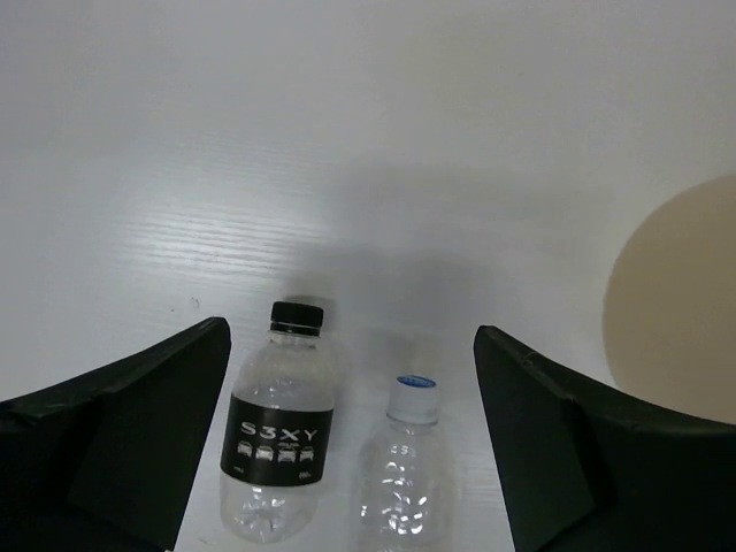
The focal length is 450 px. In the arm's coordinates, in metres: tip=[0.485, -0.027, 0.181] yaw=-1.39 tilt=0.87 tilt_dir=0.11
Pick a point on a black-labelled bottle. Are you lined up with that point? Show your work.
Black-labelled bottle: at (278, 437)
Going straight down, the gripper lands at: (339, 300)
Error right in the image ≈ -0.035 m
Error up in the image ≈ -0.072 m
Image right, in the arm's axes = (cos(yaw), sin(yaw)) = (cos(-1.39), sin(-1.39)) = (0.180, -0.984)
Image up, in the arm's axes = (-sin(yaw), cos(yaw)) = (0.984, 0.180)
Move = error right × image right + error up × image up = -0.035 × (0.180, -0.984) + (-0.072) × (0.984, 0.180) = (-0.077, 0.021) m
Goal = tip + move = (0.485, -0.027) + (-0.077, 0.021) = (0.408, -0.006) m
Distance to move = √((-0.077)² + 0.021²) = 0.080 m
Lined up (within 0.02 m)? 0.080 ≥ 0.02, so no
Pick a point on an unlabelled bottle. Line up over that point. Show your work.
Unlabelled bottle: at (405, 472)
Going straight down, the gripper lands at: (339, 300)
Error right in the image ≈ 0.047 m
Error up in the image ≈ -0.121 m
Image right, in the arm's axes = (cos(yaw), sin(yaw)) = (cos(-1.39), sin(-1.39)) = (0.180, -0.984)
Image up, in the arm's axes = (-sin(yaw), cos(yaw)) = (0.984, 0.180)
Move = error right × image right + error up × image up = 0.047 × (0.180, -0.984) + (-0.121) × (0.984, 0.180) = (-0.111, -0.068) m
Goal = tip + move = (0.485, -0.027) + (-0.111, -0.068) = (0.374, -0.095) m
Distance to move = √((-0.111)² + (-0.068)²) = 0.130 m
Already lined up (within 0.02 m)? 0.130 ≥ 0.02, so no
